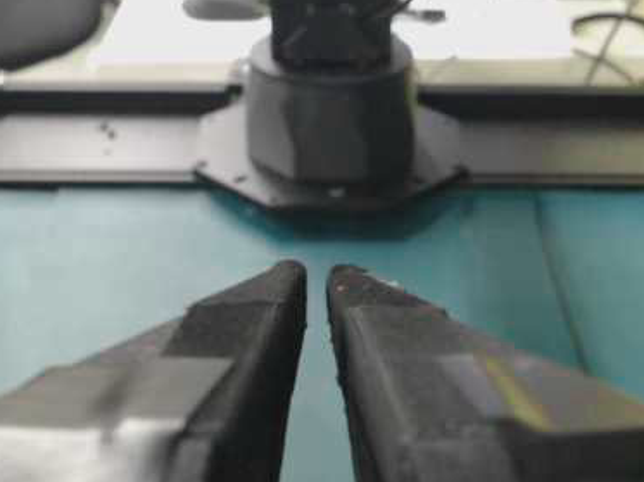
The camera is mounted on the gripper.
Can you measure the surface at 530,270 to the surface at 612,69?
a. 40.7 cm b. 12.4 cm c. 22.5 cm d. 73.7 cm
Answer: a
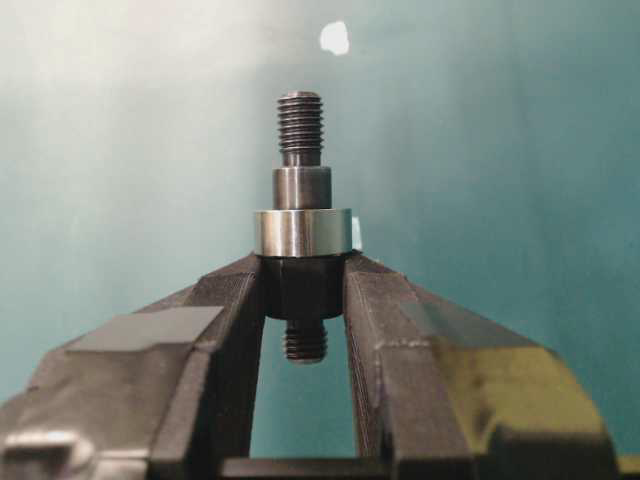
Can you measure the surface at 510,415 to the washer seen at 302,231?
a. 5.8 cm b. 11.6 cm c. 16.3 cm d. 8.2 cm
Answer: d
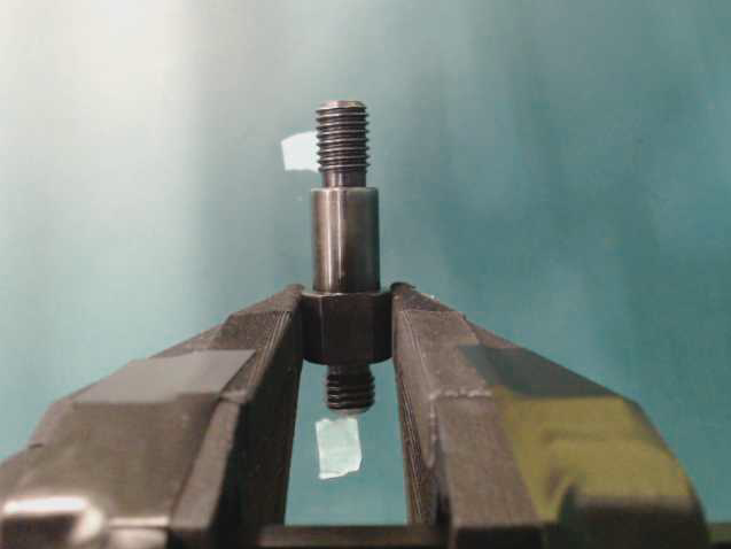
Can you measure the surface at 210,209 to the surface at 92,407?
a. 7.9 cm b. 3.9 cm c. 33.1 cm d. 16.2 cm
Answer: d
